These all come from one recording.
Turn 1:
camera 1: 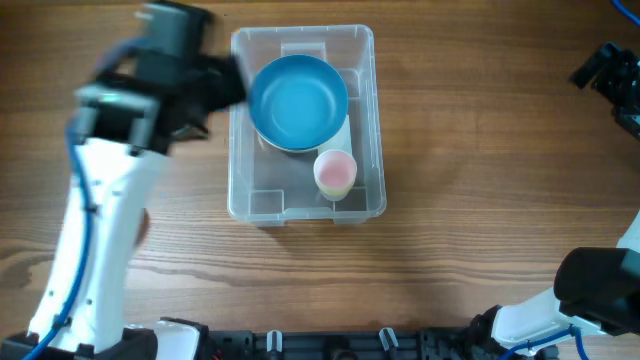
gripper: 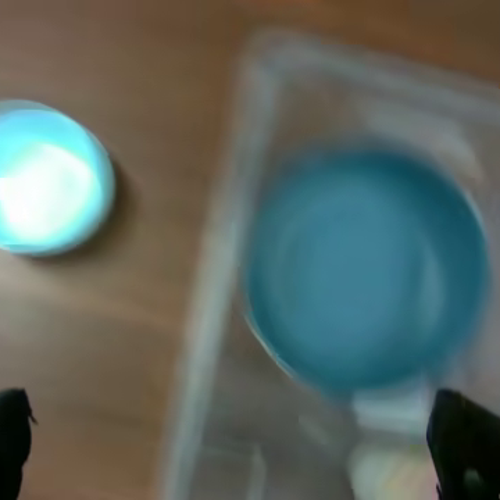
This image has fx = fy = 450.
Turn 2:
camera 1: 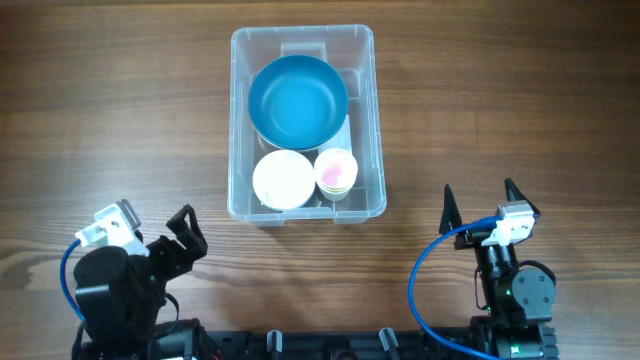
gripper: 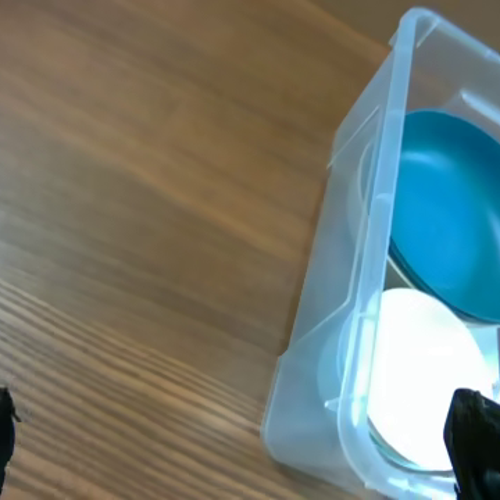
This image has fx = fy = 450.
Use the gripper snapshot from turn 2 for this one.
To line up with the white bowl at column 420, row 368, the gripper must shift right.
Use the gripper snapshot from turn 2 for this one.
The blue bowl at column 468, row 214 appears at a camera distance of 44.6 centimetres.
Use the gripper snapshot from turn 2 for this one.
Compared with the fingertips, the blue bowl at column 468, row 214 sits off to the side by 23.3 centimetres right.
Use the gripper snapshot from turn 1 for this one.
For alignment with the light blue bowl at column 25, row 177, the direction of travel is left.
